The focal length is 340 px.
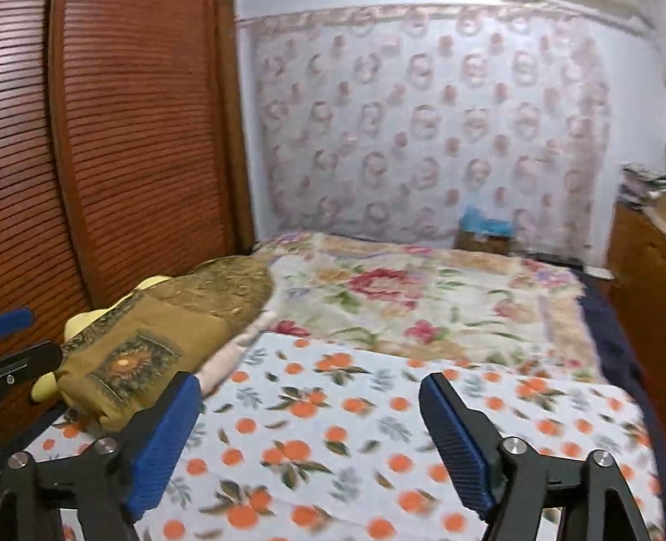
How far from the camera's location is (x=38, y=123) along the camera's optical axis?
56.2 cm

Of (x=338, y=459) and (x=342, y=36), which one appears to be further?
(x=342, y=36)

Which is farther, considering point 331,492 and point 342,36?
point 342,36

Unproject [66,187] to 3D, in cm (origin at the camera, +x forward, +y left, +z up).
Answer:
(67.2, 68.7, 23.0)

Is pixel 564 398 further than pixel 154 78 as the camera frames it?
No

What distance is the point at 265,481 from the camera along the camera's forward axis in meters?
0.277

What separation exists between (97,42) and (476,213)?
1.934m

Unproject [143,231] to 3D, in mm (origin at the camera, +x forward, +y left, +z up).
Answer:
(982, 607, 134)

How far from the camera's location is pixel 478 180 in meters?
1.764

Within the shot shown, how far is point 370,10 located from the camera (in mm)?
1566

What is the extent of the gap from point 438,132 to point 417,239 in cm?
65.2

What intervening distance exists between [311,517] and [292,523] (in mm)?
17

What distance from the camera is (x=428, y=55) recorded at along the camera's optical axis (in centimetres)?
158.6

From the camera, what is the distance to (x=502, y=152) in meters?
1.656

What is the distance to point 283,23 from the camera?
68.95 inches

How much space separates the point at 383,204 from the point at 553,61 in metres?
1.390

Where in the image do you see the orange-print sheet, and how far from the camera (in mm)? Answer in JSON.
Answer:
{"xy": [367, 462], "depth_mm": 300}

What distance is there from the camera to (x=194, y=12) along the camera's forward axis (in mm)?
964
